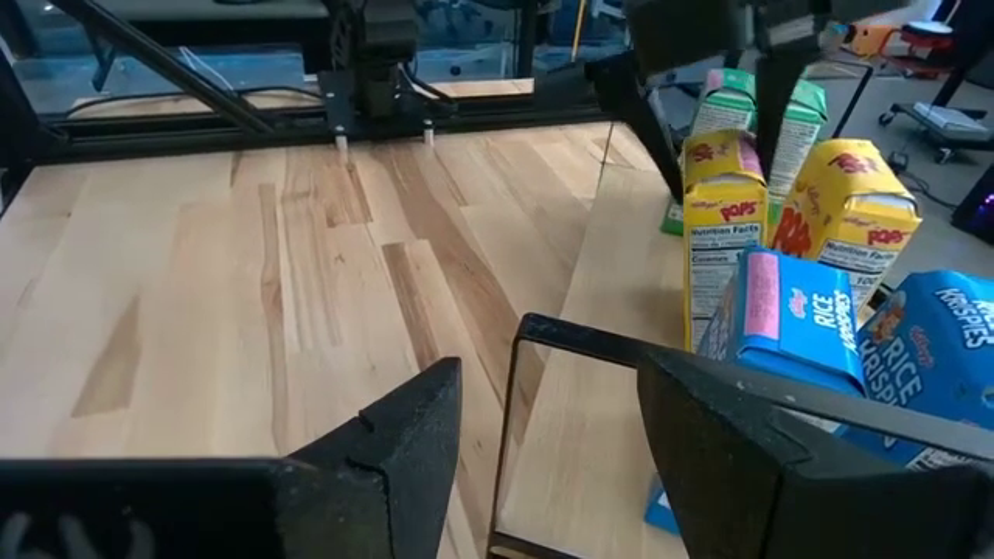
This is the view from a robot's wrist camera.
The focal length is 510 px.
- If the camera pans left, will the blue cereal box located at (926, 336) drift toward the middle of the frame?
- No.
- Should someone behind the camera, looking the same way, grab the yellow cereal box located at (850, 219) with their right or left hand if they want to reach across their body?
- Left.
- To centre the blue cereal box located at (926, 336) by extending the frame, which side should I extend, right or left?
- Right.
